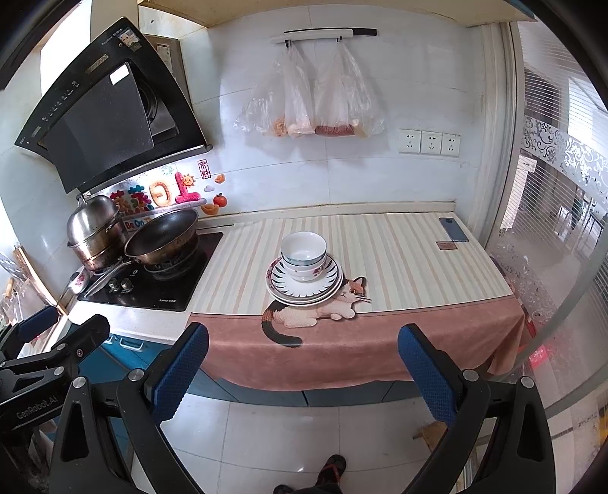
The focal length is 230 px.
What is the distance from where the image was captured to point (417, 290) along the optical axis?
57.6 cm

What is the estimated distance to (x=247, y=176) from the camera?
33.02 inches

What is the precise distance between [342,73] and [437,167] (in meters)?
0.494

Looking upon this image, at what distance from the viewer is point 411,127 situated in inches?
26.35

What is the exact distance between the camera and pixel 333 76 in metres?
0.546

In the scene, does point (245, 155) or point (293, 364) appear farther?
point (245, 155)

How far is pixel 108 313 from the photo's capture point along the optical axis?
62.7 cm

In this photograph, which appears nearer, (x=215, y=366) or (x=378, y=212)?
(x=215, y=366)

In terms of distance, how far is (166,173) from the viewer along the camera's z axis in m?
0.819

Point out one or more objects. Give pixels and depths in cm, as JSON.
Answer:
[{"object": "printed cat", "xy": [323, 310], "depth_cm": 57.1}, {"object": "phone", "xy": [453, 228], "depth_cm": 75.9}, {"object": "striped cloth", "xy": [399, 250], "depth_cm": 71.0}]

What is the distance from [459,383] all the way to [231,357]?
58.1cm

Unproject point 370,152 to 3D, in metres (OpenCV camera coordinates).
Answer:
(0.239, -0.366, 0.751)

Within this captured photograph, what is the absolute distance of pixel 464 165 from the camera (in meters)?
0.723

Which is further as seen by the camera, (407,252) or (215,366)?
(407,252)

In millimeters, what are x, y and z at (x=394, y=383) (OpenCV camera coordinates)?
(348, 483, 749)

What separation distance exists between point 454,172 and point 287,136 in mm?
660

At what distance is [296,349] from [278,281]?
19.2 cm

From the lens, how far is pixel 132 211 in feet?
3.098
